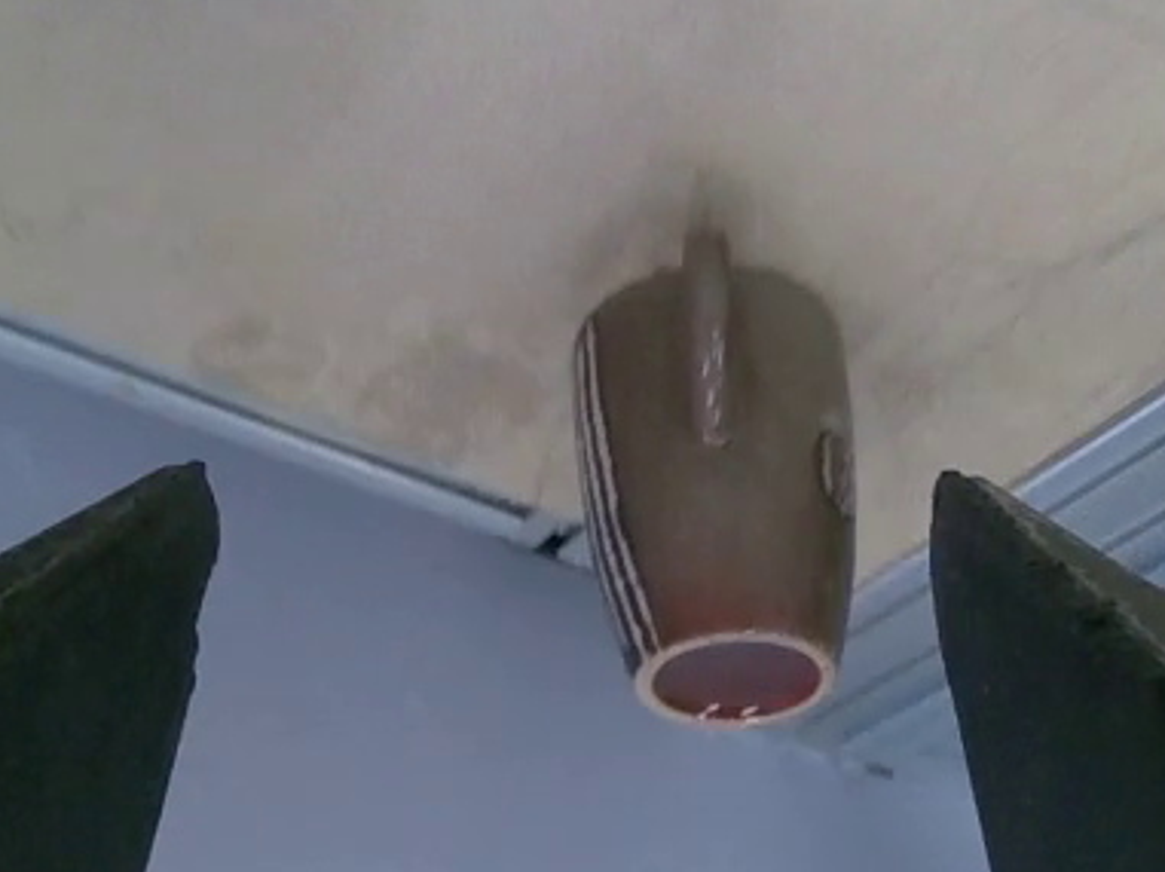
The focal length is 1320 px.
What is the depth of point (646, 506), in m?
0.271
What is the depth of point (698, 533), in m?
0.264
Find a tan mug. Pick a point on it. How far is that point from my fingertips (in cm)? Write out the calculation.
Where the fingertips would meet: at (573, 493), depth: about 14.8 cm
Tan mug: at (707, 365), depth: about 26.7 cm
Forward = object depth - fingertip depth = 26.7 - 14.8 = 11.9 cm
Right of the fingertips: about 2.1 cm
Down from the fingertips: about -0.6 cm
Distance = sqrt(forward^2 + right^2 + down^2) = sqrt(11.9^2 + 2.1^2 + (-0.6)^2) = 12.1 cm
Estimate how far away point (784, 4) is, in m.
0.251
